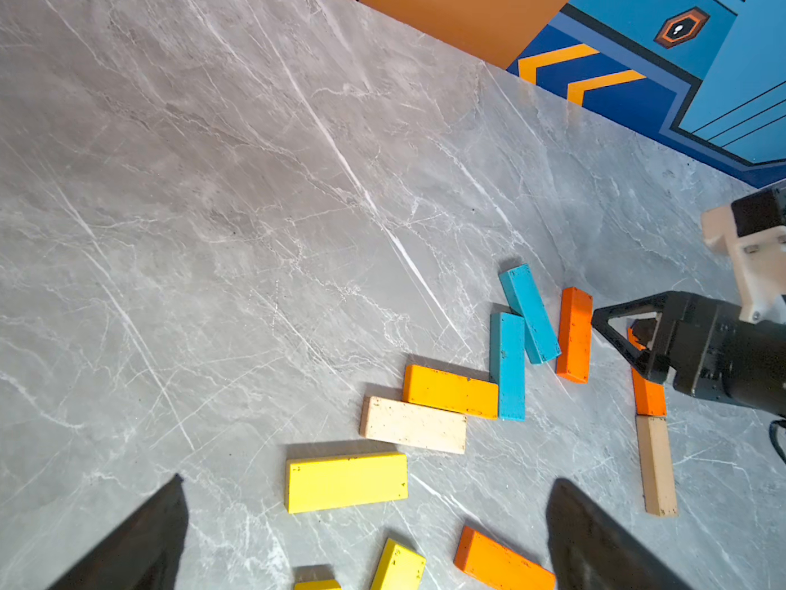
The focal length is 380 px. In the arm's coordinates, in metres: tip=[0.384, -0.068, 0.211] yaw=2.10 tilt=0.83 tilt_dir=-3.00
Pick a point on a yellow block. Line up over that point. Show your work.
Yellow block: pixel (365, 479)
Going straight down, the gripper lands at: (264, 440)
Gap right in the picture ≈ 0.070 m
Gap up in the picture ≈ -0.026 m
Picture right, in the arm's axes = (cos(yaw), sin(yaw)) = (cos(2.10), sin(2.10)) = (-0.505, 0.863)
Picture up, in the arm's axes = (-sin(yaw), cos(yaw)) = (-0.863, -0.505)
Move = gap right × picture right + gap up × picture up = 0.070 × (-0.505, 0.863) + (-0.026) × (-0.863, -0.505) = (-0.013, 0.074) m
Target = tip + move = (0.384, -0.068) + (-0.013, 0.074) = (0.371, 0.006) m
Length of the move = √((-0.013)² + 0.074²) = 0.075 m
Already lined up (within 0.02 m)? 0.075 ≥ 0.02, so no
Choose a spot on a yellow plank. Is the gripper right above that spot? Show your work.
Yellow plank: pixel (440, 389)
Going straight down, the gripper lands at: (264, 440)
Gap right in the picture ≈ 0.135 m
Gap up in the picture ≈ 0.033 m
Picture right, in the arm's axes = (cos(yaw), sin(yaw)) = (cos(2.10), sin(2.10)) = (-0.505, 0.863)
Picture up, in the arm's axes = (-sin(yaw), cos(yaw)) = (-0.863, -0.505)
Move = gap right × picture right + gap up × picture up = 0.135 × (-0.505, 0.863) + 0.033 × (-0.863, -0.505) = (-0.097, 0.100) m
Target = tip + move = (0.384, -0.068) + (-0.097, 0.100) = (0.287, 0.032) m
Length of the move = √((-0.097)² + 0.100²) = 0.139 m
Lined up (within 0.02 m)? 0.139 ≥ 0.02, so no
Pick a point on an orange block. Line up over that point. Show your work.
Orange block: pixel (485, 558)
Going straight down, the gripper lands at: (264, 440)
Gap right in the picture ≈ 0.171 m
Gap up in the picture ≈ -0.085 m
Picture right, in the arm's axes = (cos(yaw), sin(yaw)) = (cos(2.10), sin(2.10)) = (-0.505, 0.863)
Picture up, in the arm's axes = (-sin(yaw), cos(yaw)) = (-0.863, -0.505)
Move = gap right × picture right + gap up × picture up = 0.171 × (-0.505, 0.863) + (-0.085) × (-0.863, -0.505) = (-0.013, 0.190) m
Target = tip + move = (0.384, -0.068) + (-0.013, 0.190) = (0.371, 0.122) m
Length of the move = √((-0.013)² + 0.190²) = 0.190 m
Already lined up (within 0.02 m)? 0.190 ≥ 0.02, so no
